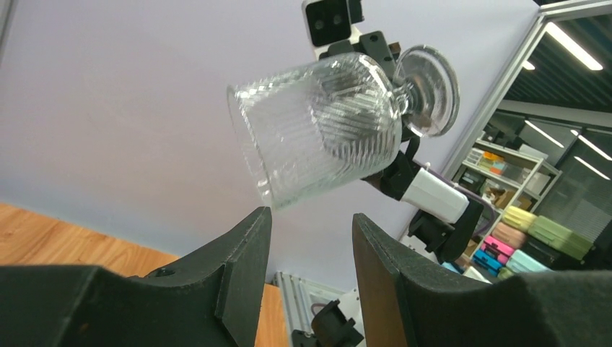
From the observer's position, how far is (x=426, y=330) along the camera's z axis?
0.183 feet

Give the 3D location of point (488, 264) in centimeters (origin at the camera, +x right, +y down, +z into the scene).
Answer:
(209.9, 104.7, 367.2)

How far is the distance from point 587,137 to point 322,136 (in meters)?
4.918

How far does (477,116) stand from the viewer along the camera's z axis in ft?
2.691

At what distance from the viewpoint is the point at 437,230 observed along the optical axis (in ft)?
1.848

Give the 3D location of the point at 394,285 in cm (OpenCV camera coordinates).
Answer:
(1.9, 2.5, 7.1)

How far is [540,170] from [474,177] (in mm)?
819

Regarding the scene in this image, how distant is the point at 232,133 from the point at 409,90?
1.945ft

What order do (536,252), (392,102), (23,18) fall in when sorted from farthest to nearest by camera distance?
(536,252) > (23,18) > (392,102)

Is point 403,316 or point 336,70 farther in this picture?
point 336,70

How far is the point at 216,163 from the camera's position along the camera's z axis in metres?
0.741

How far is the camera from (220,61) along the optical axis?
67.0cm

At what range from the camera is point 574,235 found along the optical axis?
3.070 metres

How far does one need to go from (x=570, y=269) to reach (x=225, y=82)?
12.844ft

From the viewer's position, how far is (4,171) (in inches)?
25.67

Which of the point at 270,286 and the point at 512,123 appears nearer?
the point at 270,286

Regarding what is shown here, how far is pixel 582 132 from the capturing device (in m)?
3.765
